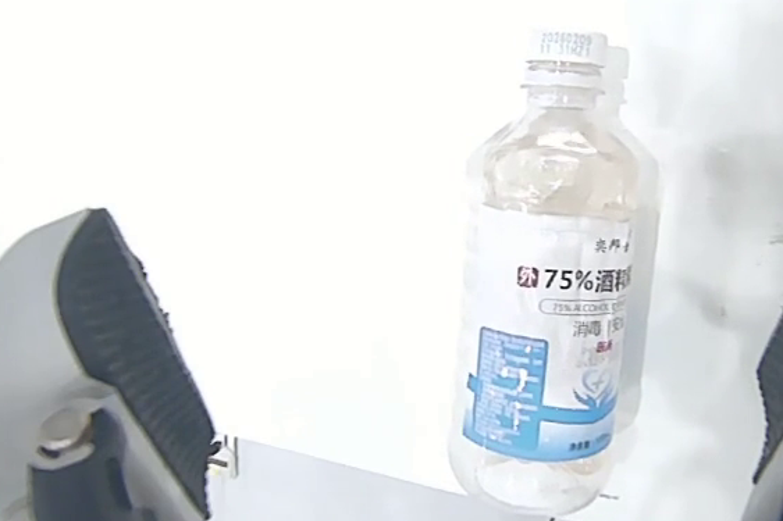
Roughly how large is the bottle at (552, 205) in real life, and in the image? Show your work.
True size ≈ 17.6 cm
Edge pixels: (530, 510), (565, 32)
Size in pixels = sqrt((565 - 530)^2 + (510 - 32)^2) = 479 px
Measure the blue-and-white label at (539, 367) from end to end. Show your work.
True size ≈ 8.8 cm
Edge pixels: (531, 459), (554, 217)
Size in pixels = sqrt((554 - 531)^2 + (459 - 217)^2) = 243 px
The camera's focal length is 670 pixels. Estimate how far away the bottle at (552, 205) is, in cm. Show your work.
Distance from the camera = focal length * true size / size in pixels = 670 * 17.6 / 479 = 24.6 cm
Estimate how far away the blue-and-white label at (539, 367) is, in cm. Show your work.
Distance from the camera = focal length * true size / size in pixels = 670 * 8.8 / 243 = 24.3 cm
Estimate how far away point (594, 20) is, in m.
0.270
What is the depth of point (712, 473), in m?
0.288
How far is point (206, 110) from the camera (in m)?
0.330
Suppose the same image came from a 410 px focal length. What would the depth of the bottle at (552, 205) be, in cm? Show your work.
Distance from the camera = focal length * true size / size in pixels = 410 * 17.6 / 479 = 15.1 cm
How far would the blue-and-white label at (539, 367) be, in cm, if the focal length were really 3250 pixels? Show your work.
Distance from the camera = focal length * true size / size in pixels = 3250 * 8.8 / 243 = 117.7 cm
